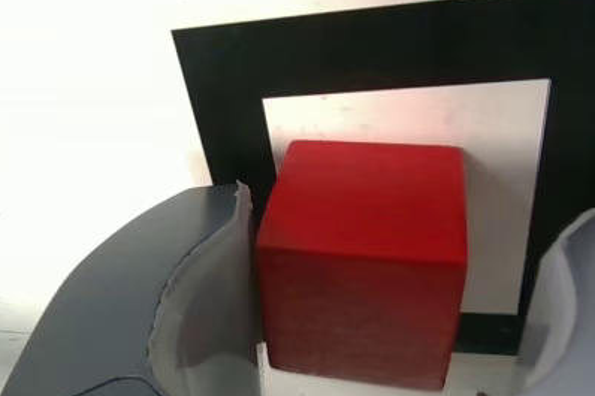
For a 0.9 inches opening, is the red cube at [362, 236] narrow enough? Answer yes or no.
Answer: no
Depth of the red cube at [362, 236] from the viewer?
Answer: 0.112 metres
